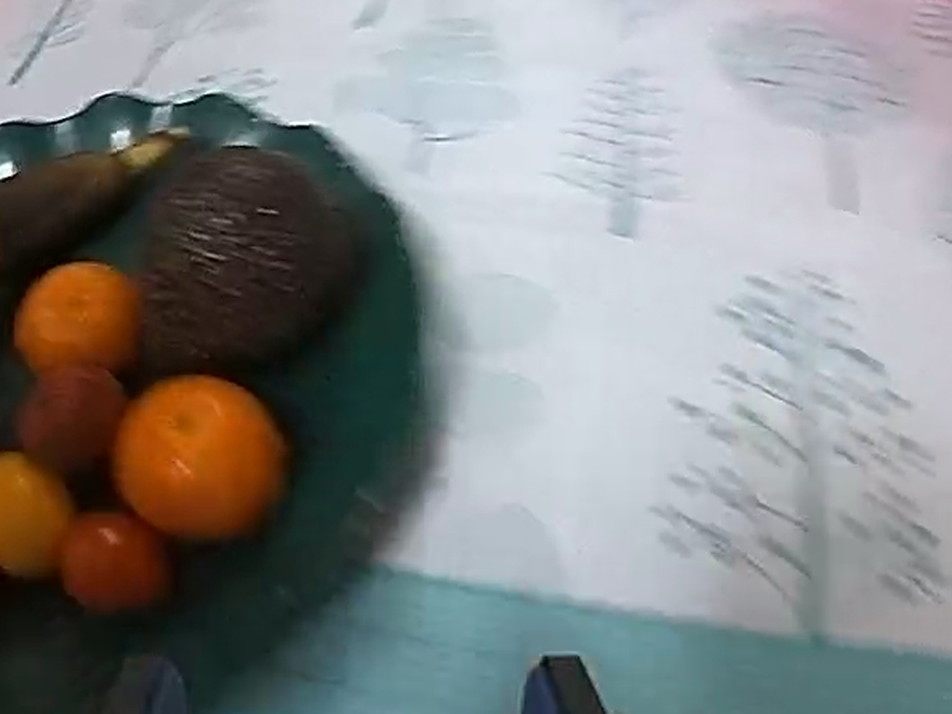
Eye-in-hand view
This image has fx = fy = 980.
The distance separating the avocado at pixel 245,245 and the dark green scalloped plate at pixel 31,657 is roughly 12.8 centimeters.
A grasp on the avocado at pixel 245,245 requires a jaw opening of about 6.2 centimeters.
